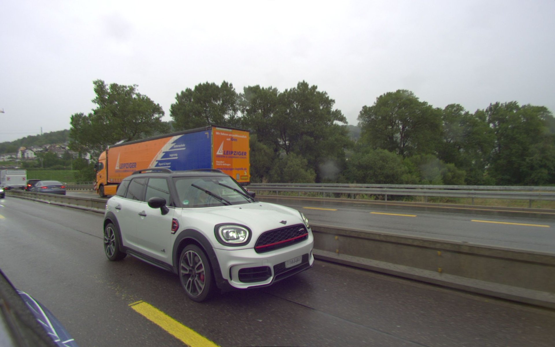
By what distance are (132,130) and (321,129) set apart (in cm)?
4759

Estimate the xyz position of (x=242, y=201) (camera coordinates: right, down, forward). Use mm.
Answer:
(-542, 494, 5066)

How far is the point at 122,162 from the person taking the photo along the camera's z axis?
21.0 m

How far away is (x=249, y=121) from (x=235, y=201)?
219 ft

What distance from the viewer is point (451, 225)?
530 inches

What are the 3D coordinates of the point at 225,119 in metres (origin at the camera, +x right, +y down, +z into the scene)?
(-11.27, -12.19, 68.44)

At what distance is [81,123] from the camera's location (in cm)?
6437

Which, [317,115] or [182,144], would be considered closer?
[182,144]

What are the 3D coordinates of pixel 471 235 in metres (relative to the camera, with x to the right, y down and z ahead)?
(8.92, 2.76, 12.96)

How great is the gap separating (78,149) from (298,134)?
5227cm

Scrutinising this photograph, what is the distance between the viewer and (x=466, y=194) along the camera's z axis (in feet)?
43.5

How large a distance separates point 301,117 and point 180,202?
66737mm

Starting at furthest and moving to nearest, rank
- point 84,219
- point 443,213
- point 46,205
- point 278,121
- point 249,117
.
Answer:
point 249,117
point 278,121
point 46,205
point 443,213
point 84,219

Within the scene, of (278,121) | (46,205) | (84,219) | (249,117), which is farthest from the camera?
(249,117)

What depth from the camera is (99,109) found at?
63.1 metres

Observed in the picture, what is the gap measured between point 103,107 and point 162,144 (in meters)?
56.0

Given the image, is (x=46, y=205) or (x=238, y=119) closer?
(x=46, y=205)

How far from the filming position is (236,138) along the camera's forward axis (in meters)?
14.1

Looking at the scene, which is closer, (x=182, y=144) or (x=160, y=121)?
(x=182, y=144)

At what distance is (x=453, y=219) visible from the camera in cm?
1353

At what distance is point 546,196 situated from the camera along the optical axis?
37.3 ft

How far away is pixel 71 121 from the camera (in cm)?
6350

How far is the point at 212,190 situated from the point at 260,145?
397 inches
